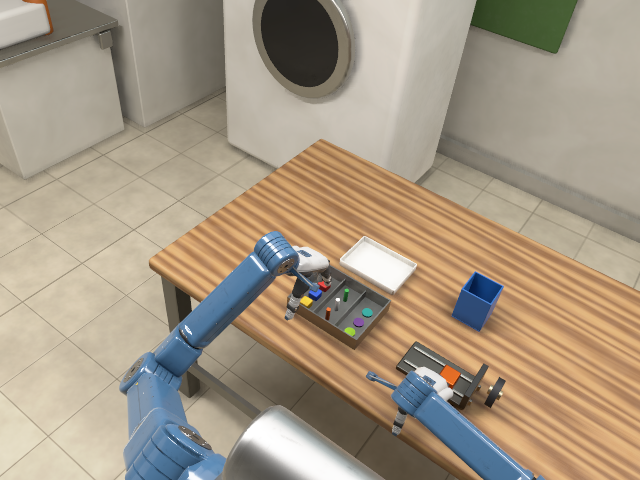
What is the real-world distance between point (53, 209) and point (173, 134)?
98.1 centimetres

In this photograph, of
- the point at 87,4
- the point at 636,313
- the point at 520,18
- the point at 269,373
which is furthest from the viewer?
the point at 87,4

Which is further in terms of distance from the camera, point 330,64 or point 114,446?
point 330,64

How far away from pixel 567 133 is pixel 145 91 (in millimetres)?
2660

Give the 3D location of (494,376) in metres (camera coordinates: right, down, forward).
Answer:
(0.516, 0.404, 1.697)

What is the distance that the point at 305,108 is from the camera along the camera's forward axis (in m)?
3.23

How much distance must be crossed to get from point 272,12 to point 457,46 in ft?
3.35

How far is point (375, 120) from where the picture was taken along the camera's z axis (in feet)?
9.79

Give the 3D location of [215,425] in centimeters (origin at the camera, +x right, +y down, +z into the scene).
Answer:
(-43.5, 77.2, 238.9)

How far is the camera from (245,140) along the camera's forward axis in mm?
3695

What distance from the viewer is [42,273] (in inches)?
114.40

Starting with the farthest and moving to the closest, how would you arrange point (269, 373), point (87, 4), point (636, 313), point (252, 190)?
point (87, 4) > point (269, 373) > point (252, 190) > point (636, 313)

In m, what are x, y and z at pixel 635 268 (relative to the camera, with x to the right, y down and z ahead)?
(1.815, 0.164, 3.301)

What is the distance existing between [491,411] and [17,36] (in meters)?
2.93

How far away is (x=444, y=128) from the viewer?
3910mm

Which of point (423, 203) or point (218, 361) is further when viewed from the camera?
point (218, 361)

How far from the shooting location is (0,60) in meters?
2.91

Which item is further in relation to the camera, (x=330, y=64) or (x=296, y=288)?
(x=330, y=64)

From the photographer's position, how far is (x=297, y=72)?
3.05 meters

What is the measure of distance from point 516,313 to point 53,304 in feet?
6.98

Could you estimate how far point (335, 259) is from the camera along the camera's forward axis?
6.544 ft

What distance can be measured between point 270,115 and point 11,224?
1.57 metres

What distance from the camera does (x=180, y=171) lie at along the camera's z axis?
11.813ft
